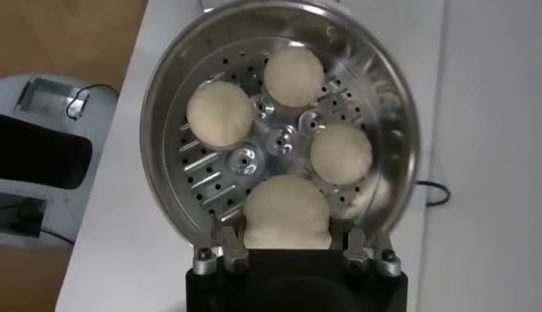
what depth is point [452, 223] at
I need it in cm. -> 47.2cm
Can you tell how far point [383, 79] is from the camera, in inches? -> 12.6in
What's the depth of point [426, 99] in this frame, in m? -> 0.570m
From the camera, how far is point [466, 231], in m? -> 0.442m
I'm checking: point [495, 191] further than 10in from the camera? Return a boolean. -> True
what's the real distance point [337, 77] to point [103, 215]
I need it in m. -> 0.418m
